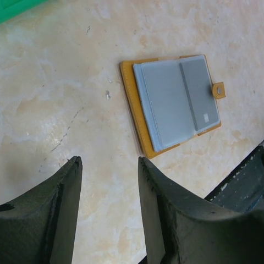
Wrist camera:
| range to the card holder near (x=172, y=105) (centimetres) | 27.3 |
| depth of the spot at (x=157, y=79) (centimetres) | 26.3 |
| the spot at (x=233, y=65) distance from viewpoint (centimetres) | 39.9 |
